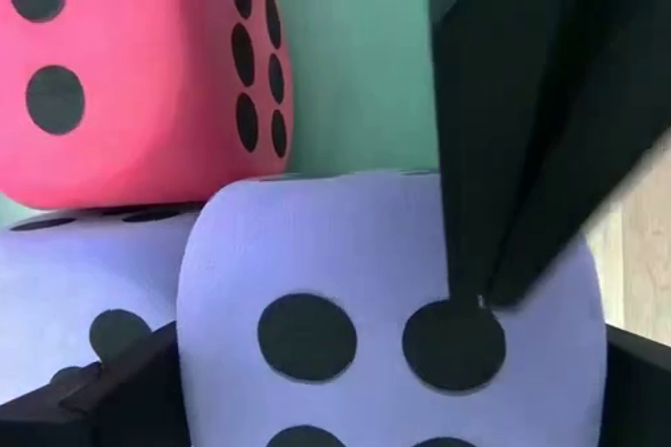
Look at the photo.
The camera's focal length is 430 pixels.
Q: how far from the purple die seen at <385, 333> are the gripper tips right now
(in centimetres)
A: 3 centimetres.
